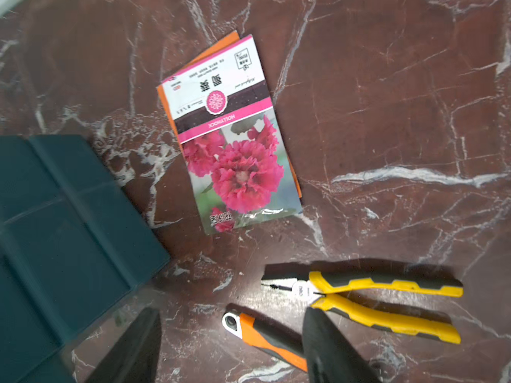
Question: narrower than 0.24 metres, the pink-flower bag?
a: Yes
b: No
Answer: a

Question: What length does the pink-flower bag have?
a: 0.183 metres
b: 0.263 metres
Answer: a

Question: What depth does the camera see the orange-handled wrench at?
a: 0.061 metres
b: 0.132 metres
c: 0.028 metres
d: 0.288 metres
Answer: d

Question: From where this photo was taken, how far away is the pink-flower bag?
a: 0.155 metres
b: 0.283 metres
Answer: b

